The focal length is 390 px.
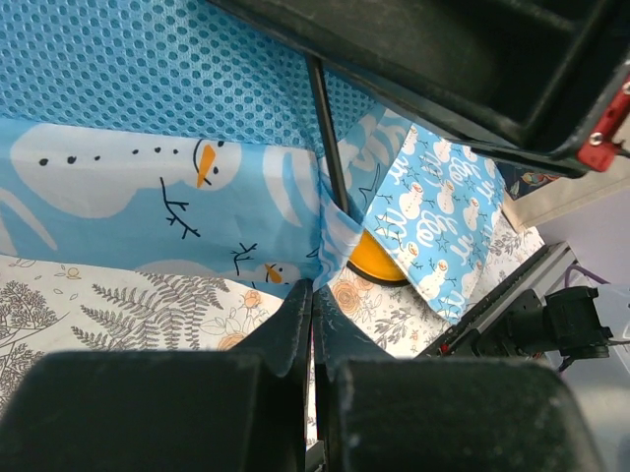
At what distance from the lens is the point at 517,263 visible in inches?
26.21

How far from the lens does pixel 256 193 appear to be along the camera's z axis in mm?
119

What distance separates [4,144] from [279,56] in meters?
0.081

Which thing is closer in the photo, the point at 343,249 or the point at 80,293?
the point at 343,249

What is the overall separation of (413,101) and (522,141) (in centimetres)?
2.4

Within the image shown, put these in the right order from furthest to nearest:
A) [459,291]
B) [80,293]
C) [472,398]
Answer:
[459,291], [80,293], [472,398]

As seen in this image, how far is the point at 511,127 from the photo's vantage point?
7.9 cm

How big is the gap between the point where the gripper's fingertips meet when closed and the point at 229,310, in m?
0.249

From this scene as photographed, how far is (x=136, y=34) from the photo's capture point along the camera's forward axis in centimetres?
9.7

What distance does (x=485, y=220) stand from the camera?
0.571 m

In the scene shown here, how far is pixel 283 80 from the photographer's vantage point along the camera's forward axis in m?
0.109

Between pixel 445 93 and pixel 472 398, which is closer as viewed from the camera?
pixel 472 398

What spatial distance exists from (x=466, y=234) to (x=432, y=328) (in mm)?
138

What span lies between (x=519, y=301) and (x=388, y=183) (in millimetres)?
324

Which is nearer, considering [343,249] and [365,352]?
[365,352]

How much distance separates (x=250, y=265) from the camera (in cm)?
14.0

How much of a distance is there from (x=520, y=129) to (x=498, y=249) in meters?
0.632

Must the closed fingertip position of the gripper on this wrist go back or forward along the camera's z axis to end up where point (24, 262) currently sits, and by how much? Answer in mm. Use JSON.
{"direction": "forward", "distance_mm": 156}

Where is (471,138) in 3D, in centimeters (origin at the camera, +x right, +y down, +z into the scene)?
(3.8, -2.5, 9.3)

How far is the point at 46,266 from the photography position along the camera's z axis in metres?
0.311

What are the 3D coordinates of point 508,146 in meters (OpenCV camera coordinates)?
(0.042, -0.020, 0.083)

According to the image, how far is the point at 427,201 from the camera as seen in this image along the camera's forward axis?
0.501 meters

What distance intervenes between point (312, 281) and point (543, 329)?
51.0cm

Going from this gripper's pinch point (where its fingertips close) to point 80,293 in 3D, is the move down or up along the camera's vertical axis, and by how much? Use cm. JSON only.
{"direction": "down", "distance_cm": 2.6}

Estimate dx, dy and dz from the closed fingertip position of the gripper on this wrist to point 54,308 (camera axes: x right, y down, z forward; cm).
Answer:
(-20.9, 3.6, 15.6)

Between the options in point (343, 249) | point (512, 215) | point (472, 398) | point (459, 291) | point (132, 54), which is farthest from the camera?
point (512, 215)

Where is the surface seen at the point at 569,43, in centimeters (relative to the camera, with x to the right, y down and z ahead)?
(5.0, -3.9, 7.5)
